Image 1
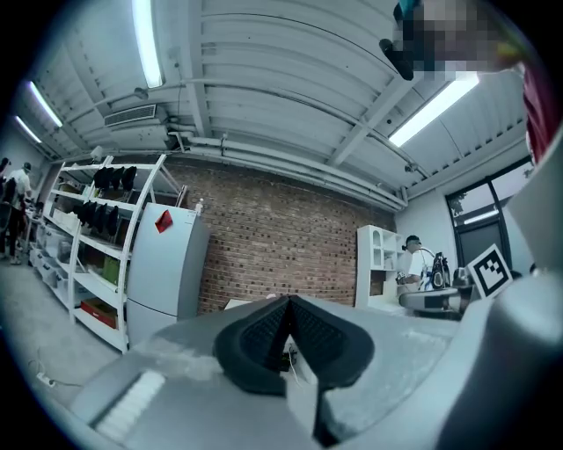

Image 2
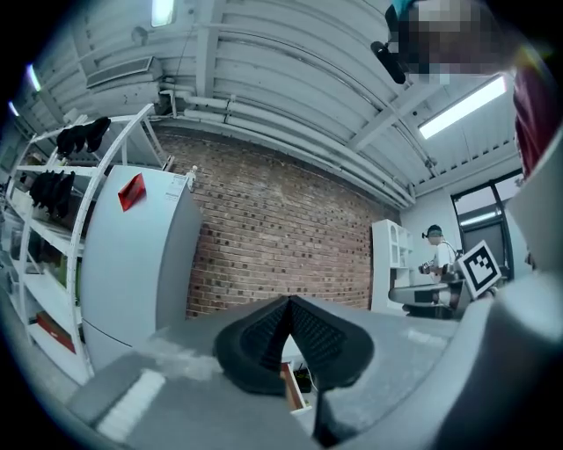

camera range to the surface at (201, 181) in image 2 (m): 1.09
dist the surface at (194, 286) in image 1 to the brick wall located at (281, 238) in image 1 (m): 1.09
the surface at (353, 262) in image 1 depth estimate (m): 1.82
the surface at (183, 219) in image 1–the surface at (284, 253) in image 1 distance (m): 1.14
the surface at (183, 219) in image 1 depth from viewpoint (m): 0.88
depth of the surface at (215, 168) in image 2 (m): 1.17
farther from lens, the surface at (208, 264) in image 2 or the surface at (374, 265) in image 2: surface at (374, 265) in image 2
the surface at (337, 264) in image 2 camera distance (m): 1.40
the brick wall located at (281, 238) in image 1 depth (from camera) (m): 1.65
